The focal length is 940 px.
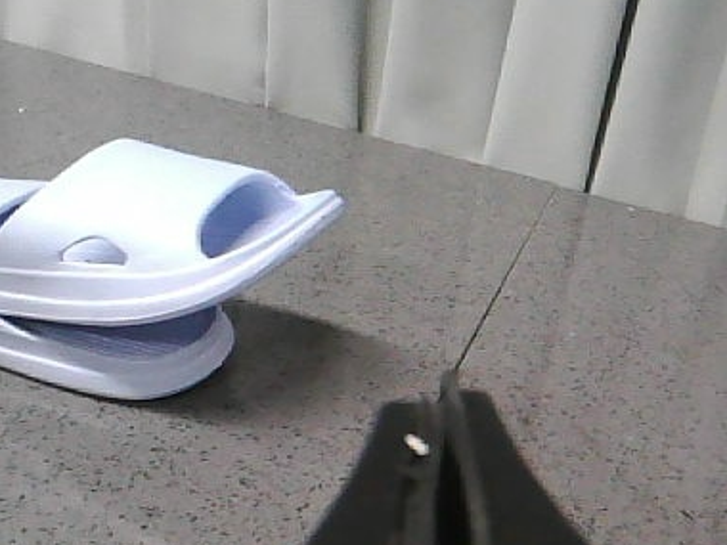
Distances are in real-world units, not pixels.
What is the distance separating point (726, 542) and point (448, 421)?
0.349m

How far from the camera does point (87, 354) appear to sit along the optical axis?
435mm

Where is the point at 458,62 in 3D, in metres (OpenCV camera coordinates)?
(0.076, -0.169, 0.747)

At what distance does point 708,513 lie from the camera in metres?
0.422

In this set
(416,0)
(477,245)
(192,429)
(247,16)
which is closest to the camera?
(192,429)

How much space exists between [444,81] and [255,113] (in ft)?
0.550

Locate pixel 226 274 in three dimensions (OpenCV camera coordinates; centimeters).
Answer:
(-5.7, 0.1, 39.5)

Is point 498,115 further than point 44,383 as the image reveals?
Yes

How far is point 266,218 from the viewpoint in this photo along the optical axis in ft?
1.447

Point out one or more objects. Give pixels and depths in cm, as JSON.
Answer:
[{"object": "slippers", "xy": [64, 264], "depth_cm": 41.5}]

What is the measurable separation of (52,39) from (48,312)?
1.738ft

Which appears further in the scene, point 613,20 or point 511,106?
point 511,106

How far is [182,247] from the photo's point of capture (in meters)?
0.403

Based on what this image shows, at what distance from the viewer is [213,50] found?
2.663ft

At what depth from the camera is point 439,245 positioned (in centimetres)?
62.8

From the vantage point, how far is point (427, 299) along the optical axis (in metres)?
0.561

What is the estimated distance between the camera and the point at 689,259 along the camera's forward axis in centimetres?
66.1

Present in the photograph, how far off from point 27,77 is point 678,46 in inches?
20.93
